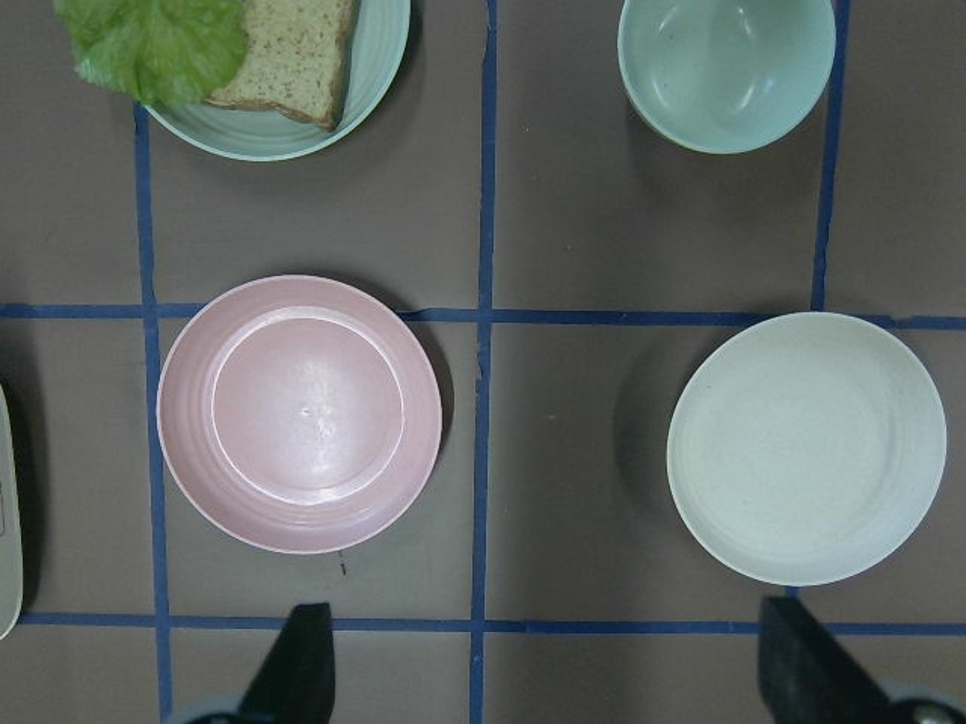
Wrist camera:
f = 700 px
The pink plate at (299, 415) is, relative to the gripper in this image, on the left.
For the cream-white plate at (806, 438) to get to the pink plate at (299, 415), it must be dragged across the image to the left.
